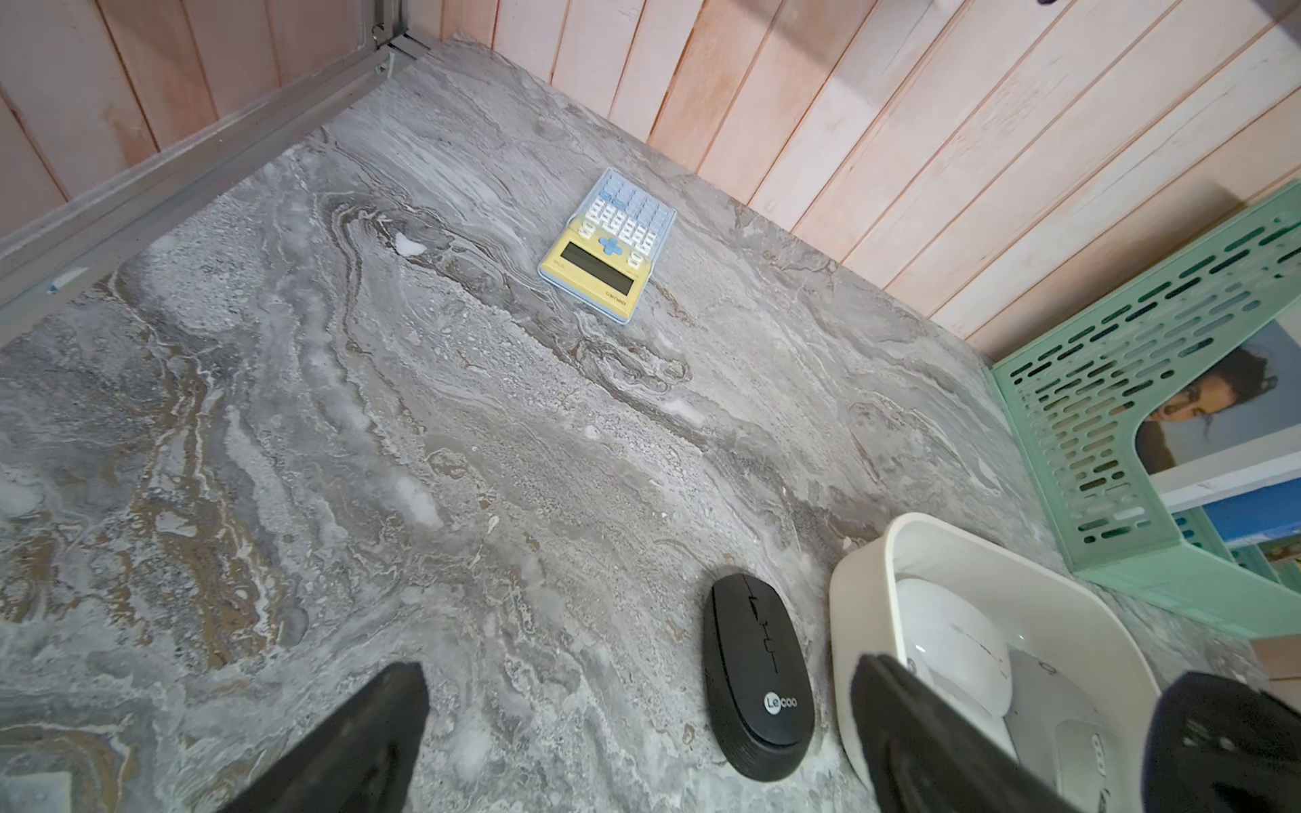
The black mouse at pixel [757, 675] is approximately 0.058 metres in width.
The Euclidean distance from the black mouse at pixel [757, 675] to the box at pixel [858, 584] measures 0.096 metres.
